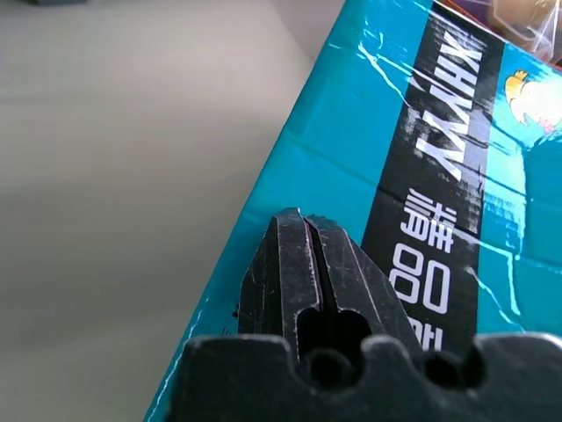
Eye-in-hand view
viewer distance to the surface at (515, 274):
12.8 cm.
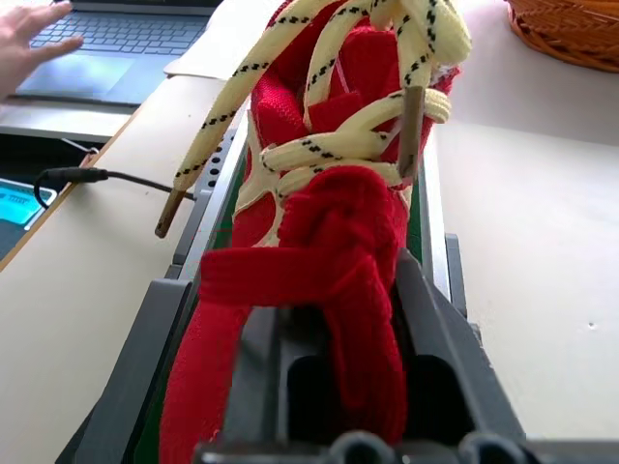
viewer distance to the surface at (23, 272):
22.3 cm.
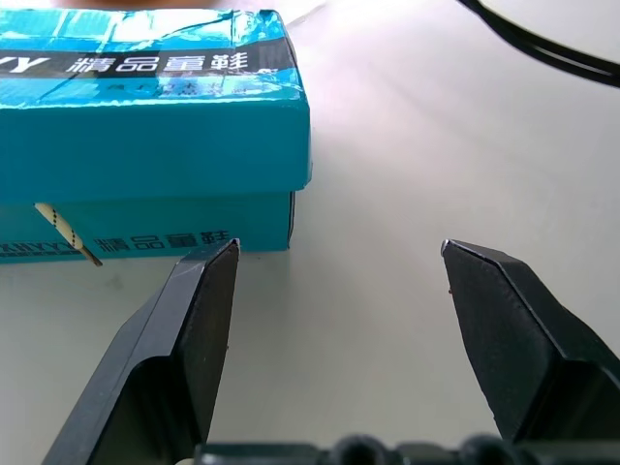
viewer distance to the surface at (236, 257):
9.9 cm.
